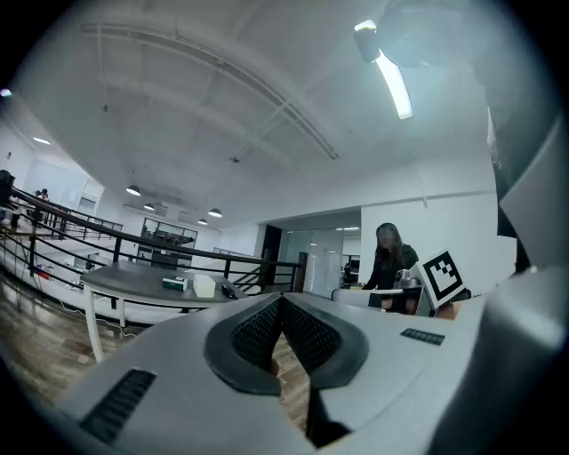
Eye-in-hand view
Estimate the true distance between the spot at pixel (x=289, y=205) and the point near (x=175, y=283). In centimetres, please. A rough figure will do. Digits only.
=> 317
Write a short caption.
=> A gripper's view of a white-walled room with a person near a table.
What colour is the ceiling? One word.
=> White
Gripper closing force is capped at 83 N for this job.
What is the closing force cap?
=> 83 N
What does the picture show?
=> A fisheye view past two dark gripper fingers shows a bright indoor space with tables, a dark railing and a person with long dark hair.
